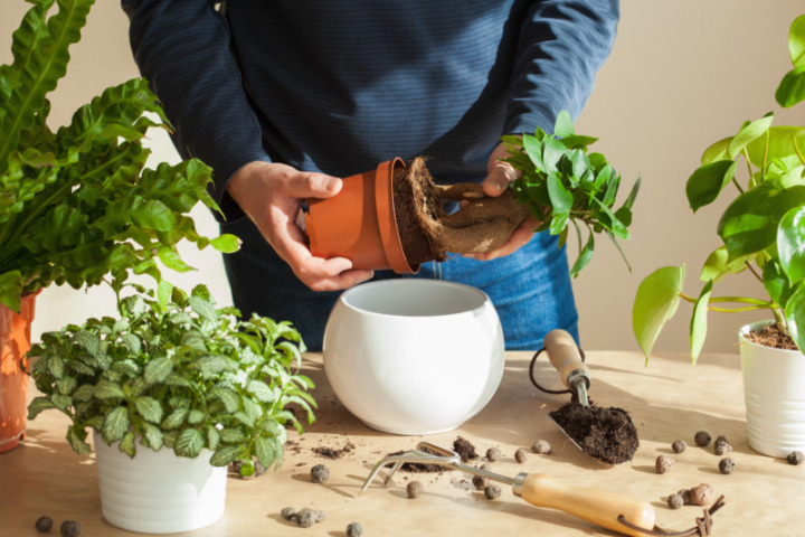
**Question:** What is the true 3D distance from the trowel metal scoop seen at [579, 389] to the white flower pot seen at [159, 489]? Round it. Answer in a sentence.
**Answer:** The distance separating the trowel metal scoop seen at [579, 389] and the white flower pot seen at [159, 489] is roughly 0.5 m.

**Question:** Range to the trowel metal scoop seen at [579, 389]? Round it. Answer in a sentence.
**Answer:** Seen from the camera, the trowel metal scoop seen at [579, 389] lies at a depth of 1.4 m.

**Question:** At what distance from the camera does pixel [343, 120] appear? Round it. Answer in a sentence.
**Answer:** The distance between the camera and pixel [343, 120] comes out to 1.6 m.

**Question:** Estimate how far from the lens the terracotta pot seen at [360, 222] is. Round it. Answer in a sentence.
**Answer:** The camera is separated from the terracotta pot seen at [360, 222] by 1.4 m.

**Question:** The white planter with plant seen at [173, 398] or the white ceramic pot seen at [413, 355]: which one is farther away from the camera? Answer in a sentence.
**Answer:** Comparing how far the white planter with plant seen at [173, 398] and the white ceramic pot seen at [413, 355] are from the camera, the farther is the white ceramic pot.

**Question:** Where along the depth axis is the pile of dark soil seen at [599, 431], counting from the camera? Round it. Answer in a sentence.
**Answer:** Along the camera's viewing axis, the pile of dark soil seen at [599, 431] is 1.3 m out.

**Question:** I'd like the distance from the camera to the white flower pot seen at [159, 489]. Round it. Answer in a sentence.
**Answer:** From the viewpoint of this photo, the white flower pot seen at [159, 489] is 1.1 m away.

